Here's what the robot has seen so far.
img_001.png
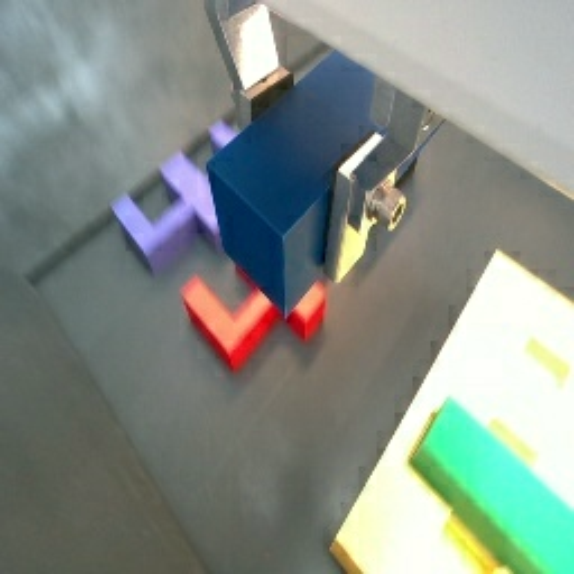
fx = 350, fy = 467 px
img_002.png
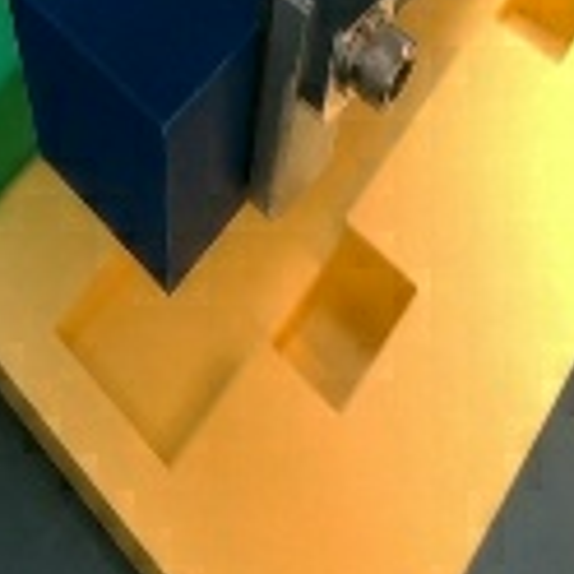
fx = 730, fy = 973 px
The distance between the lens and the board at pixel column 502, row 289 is 18.9 centimetres.
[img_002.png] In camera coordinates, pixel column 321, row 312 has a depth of 21.0 centimetres.
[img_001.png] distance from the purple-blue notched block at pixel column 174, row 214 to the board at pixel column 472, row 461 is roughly 31.6 centimetres
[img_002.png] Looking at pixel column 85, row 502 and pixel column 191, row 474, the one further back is pixel column 85, row 502.
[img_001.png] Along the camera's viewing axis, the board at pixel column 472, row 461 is 21.0 centimetres out.
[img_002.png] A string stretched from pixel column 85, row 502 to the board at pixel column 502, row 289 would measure 11.9 centimetres.
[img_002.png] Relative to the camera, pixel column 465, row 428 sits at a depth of 17.6 centimetres.
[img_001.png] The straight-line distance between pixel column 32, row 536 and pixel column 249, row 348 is 18.5 centimetres.
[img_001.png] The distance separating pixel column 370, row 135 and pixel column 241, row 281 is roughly 26.0 centimetres.
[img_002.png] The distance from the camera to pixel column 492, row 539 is 22.1 centimetres.
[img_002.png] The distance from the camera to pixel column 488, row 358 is 18.2 centimetres.
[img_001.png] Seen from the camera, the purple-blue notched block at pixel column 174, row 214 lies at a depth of 37.7 centimetres.
